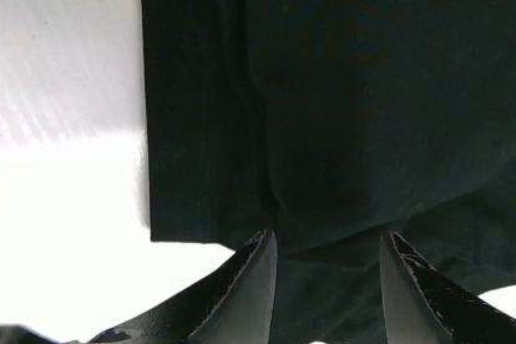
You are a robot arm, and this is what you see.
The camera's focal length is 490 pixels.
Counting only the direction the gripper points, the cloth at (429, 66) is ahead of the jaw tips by 1.4 in.
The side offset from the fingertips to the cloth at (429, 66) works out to 1.3 in right.
